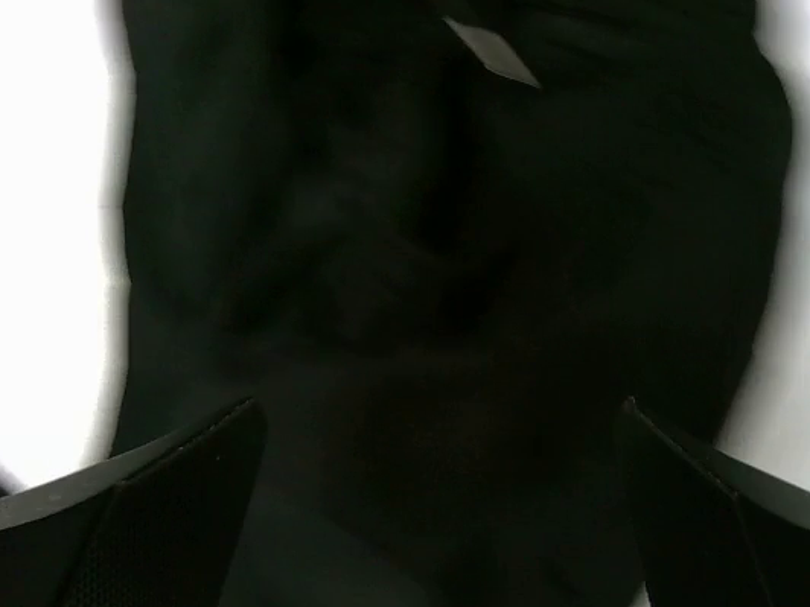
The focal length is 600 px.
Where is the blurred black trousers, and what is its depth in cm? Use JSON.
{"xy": [433, 353], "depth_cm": 21.7}
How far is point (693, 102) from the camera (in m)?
0.20
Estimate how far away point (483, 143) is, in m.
0.20
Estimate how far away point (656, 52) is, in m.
0.19
